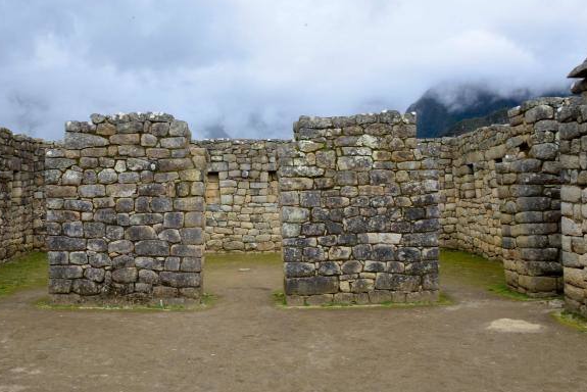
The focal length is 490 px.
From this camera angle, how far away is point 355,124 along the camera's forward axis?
34.4ft

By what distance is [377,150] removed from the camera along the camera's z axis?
10429 mm

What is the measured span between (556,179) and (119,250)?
9.53 meters

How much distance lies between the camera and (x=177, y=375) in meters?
5.99

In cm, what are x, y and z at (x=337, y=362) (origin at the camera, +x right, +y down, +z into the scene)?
(58, 224, 662)

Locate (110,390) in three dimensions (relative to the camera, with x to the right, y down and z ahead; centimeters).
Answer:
(-209, 223, 541)

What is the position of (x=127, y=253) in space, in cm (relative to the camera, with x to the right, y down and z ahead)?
(-346, 120, 988)

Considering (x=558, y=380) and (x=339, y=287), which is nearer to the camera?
(x=558, y=380)

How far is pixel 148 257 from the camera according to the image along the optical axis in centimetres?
988

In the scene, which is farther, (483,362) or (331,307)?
(331,307)

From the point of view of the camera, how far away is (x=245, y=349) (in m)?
7.13

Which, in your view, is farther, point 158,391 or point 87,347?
point 87,347

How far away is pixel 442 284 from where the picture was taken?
12609 millimetres

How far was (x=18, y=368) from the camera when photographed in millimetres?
6012

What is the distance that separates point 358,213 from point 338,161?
3.82 feet

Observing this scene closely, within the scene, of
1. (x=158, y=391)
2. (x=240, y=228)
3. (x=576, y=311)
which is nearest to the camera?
(x=158, y=391)

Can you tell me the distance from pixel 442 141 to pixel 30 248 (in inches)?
652

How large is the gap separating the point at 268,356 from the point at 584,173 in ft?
19.7

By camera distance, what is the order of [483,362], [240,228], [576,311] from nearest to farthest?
[483,362], [576,311], [240,228]

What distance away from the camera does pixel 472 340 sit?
7666 millimetres

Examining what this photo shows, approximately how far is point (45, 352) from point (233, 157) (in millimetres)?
13691

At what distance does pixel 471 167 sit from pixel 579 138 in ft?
32.5

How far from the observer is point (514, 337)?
781cm
